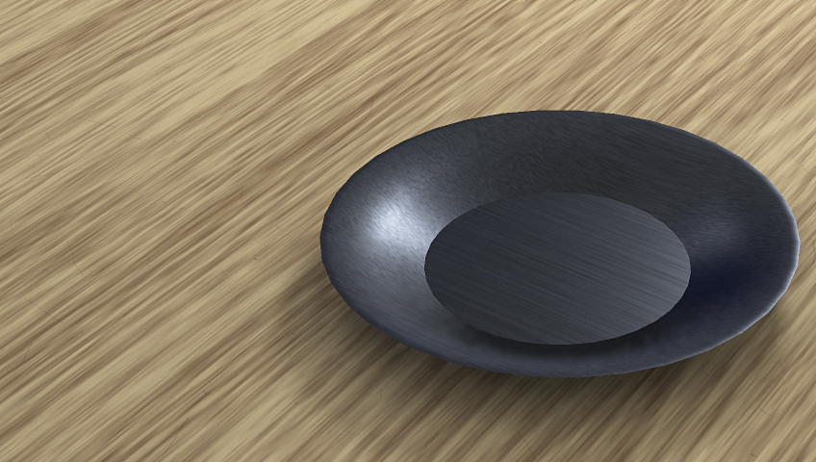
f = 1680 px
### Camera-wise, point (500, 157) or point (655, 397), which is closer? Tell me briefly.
Point (655, 397), I think.

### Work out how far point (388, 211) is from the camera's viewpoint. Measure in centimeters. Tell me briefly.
64.1 cm, roughly.

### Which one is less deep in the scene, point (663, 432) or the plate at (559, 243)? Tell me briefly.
Pretty sure it's point (663, 432).

